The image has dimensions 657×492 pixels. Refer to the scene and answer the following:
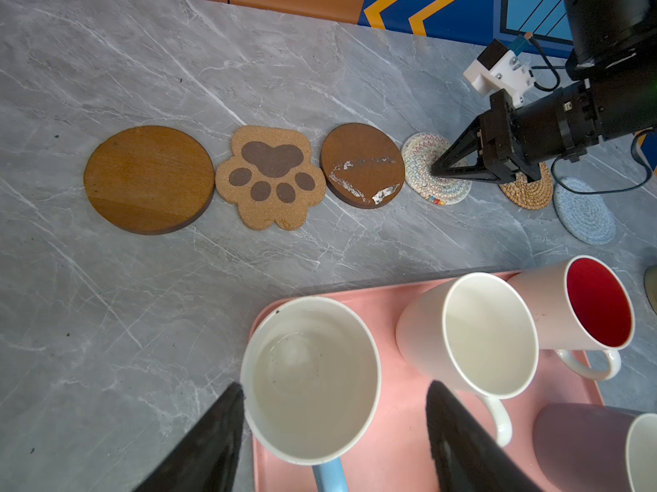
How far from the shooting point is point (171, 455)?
0.066 meters

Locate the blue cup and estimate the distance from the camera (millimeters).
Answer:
(311, 379), 251 millimeters

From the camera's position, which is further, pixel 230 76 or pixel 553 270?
pixel 230 76

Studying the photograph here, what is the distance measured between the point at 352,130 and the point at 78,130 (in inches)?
11.39

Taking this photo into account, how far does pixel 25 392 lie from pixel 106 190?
0.522 ft

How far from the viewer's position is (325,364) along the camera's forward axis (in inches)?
9.58

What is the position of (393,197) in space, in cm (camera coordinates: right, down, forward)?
(7.9, -5.4, 33.0)

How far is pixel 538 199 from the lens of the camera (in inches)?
15.62

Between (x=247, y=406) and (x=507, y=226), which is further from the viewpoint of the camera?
(x=507, y=226)

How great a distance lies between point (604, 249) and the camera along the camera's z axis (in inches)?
15.96

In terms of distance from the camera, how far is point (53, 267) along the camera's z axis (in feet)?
0.794

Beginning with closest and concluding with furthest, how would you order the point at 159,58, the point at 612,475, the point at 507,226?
the point at 612,475, the point at 159,58, the point at 507,226

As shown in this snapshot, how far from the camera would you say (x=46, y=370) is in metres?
0.221

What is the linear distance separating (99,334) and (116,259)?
60 millimetres

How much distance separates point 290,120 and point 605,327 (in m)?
0.405

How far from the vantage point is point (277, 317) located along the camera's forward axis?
0.579 ft

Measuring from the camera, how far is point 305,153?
1.072 ft

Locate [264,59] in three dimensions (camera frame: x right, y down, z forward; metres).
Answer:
(-0.084, -0.231, 0.364)
